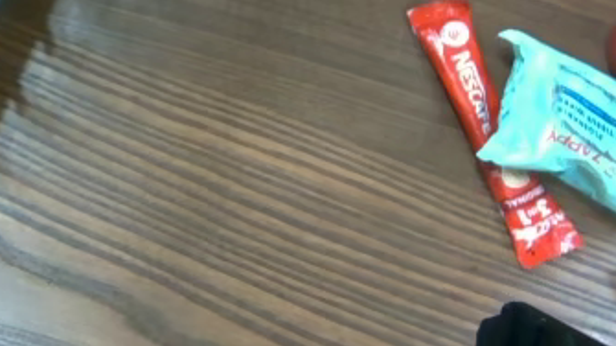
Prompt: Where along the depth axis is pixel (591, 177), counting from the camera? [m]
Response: 0.329

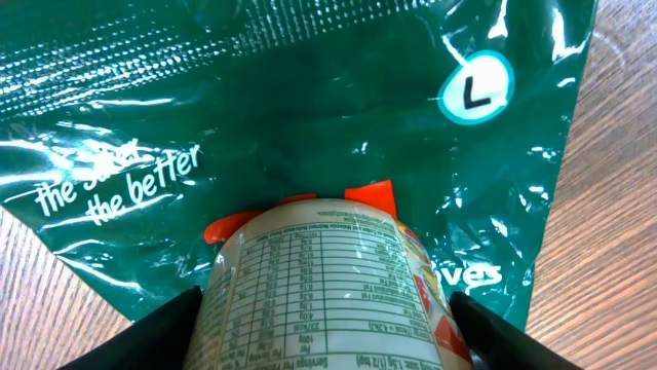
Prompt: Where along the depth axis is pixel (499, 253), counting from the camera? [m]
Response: 0.102

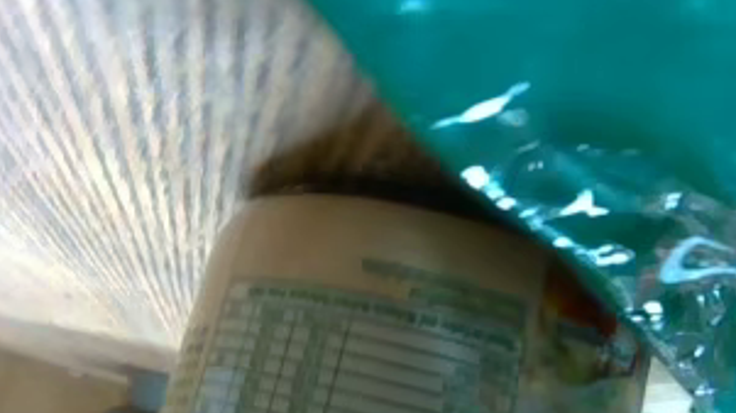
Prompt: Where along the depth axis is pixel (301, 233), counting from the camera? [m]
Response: 0.097

